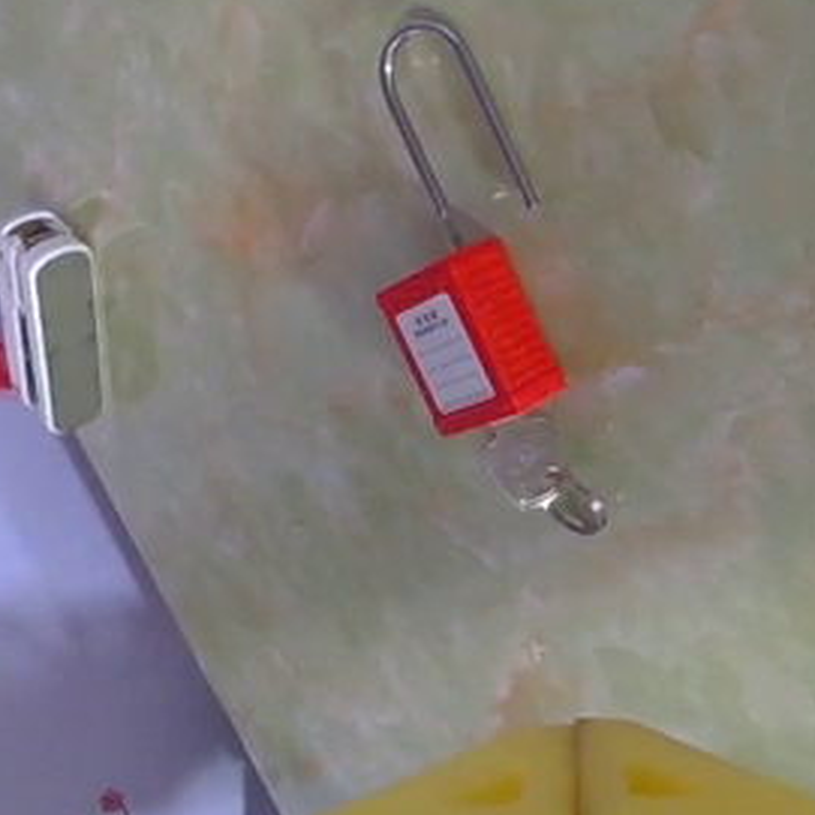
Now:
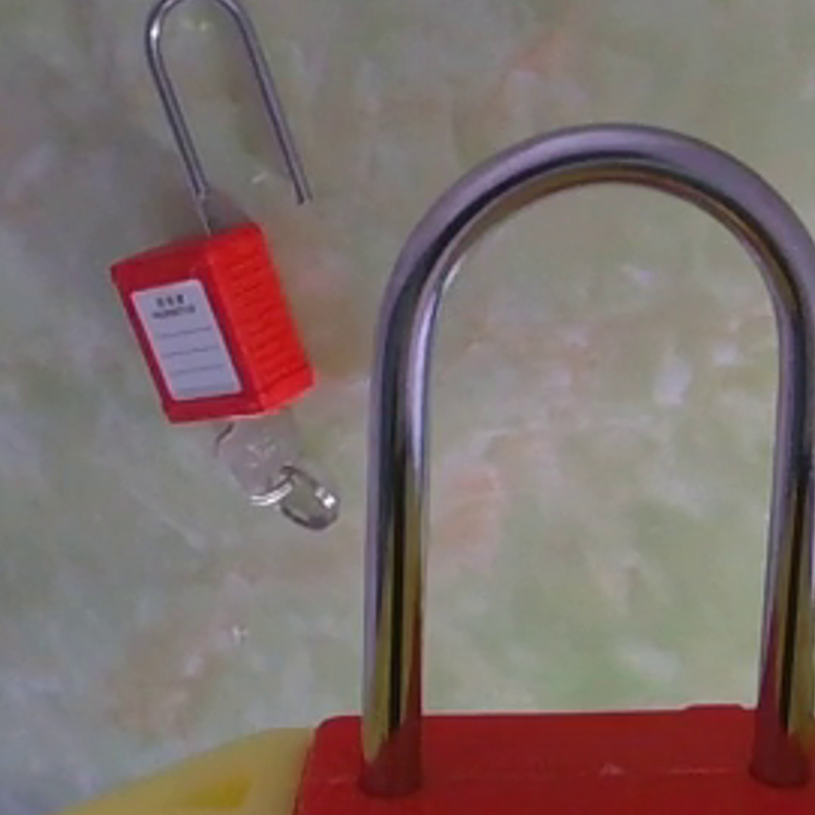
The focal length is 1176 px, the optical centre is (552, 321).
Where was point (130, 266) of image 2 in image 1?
[392, 291]
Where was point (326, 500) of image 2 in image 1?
[593, 505]
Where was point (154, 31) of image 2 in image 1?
[388, 68]
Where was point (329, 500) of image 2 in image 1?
[596, 505]
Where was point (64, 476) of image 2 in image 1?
[377, 510]
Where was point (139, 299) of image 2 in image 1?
[402, 320]
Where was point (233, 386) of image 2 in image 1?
[487, 391]
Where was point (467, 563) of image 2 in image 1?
[732, 556]
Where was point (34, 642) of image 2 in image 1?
[373, 675]
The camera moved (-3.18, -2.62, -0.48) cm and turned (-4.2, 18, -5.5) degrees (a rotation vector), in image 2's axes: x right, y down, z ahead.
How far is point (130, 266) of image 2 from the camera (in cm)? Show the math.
Same point in image 1: (392, 291)
Lens distortion: small
Corrected for the turn = (392, 291) rotated by (4.2, -18, 5.5) degrees = (-8, 161)
Disparity in x = -8 - 130 = -138 px
Pixels from centre = -8 - 552 = -560 px
Depth = (focal length · move right - pixels from centre · move ahead) / disparity = (1176 · (-3.18) - (-560) · (-0.48)) / (-138) = (-3739.68 - 268.8) / (-138) = -4008.48 / (-138) = 29.0 cm
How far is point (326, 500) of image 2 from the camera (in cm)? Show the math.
Same point in image 1: (593, 505)
Lens distortion: small
Corrected for the turn = (593, 505) rotated by (4.2, -18, 5.5) degrees = (202, 408)
Disparity in x = 202 - 326 = -124 px
Pixels from centre = 202 - 552 = -350 px
Depth = (focal length · move right - pixels from centre · move ahead) / disparity = (1176 · (-3.18) - (-350) · (-0.48)) / (-124) = (-3739.68 - 168) / (-124) = -3907.68 / (-124) = 31.5 cm
